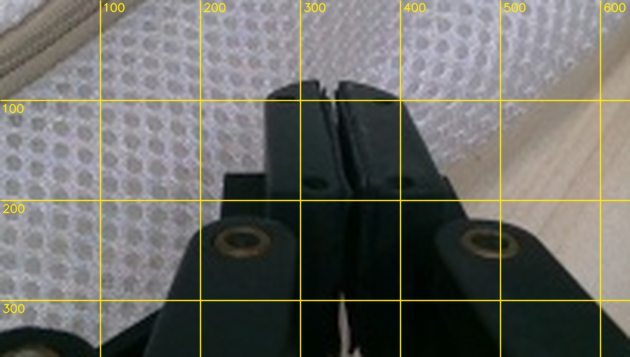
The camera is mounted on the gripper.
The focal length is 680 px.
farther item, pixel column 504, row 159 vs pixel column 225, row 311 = pixel column 504, row 159
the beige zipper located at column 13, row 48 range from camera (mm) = 109
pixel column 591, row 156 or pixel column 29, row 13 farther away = pixel column 591, row 156
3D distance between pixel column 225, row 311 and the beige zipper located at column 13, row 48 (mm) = 69
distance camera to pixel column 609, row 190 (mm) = 138
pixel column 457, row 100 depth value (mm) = 124
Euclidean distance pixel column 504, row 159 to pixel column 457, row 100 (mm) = 14
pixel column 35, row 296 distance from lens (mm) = 101
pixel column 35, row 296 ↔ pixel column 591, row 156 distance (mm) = 108
